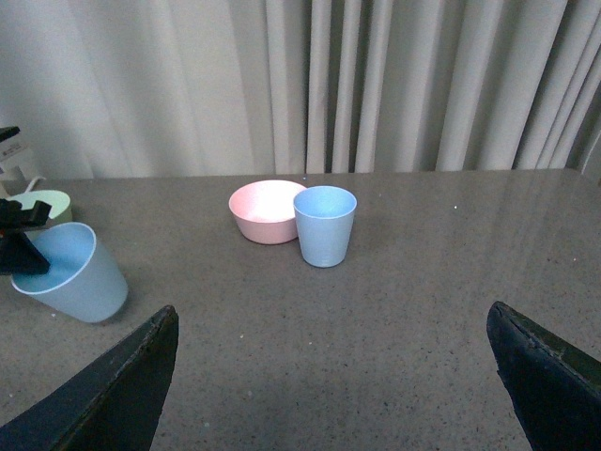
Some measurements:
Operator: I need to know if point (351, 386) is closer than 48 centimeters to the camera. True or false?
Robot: true
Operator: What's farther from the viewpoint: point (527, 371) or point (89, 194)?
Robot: The farther one is point (89, 194).
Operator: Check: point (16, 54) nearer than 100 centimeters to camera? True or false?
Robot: true
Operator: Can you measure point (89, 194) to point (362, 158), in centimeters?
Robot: I'd say 49.2 centimeters.
